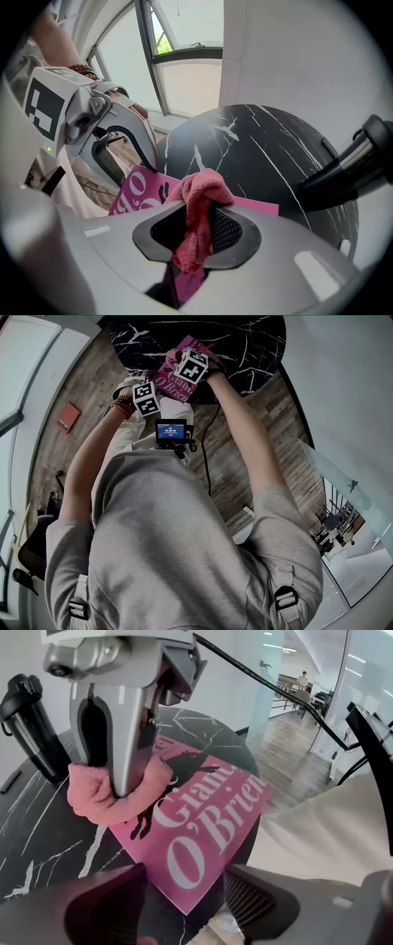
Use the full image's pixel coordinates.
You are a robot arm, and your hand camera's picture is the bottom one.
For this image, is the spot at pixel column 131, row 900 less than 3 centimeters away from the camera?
No.
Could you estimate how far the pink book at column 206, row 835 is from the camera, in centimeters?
10.8 centimeters.
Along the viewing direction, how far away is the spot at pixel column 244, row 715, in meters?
1.410 meters.
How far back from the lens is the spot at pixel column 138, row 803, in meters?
0.117 meters.
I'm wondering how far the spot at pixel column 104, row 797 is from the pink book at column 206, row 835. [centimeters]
10.3 centimeters.
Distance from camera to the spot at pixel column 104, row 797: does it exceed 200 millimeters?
No.
